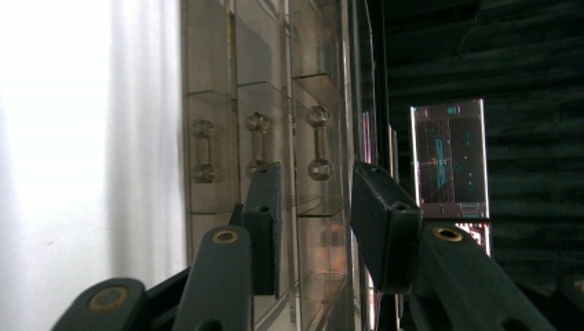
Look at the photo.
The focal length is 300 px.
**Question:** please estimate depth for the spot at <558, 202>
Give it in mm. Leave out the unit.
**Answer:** 1666

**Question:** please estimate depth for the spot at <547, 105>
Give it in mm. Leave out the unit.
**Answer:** 1685

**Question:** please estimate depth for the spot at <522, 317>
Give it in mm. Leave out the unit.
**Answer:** 46

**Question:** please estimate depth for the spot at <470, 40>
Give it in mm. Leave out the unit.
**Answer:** 1793

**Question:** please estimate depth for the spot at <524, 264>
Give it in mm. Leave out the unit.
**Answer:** 1704

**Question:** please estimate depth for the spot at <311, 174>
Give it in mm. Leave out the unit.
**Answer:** 146

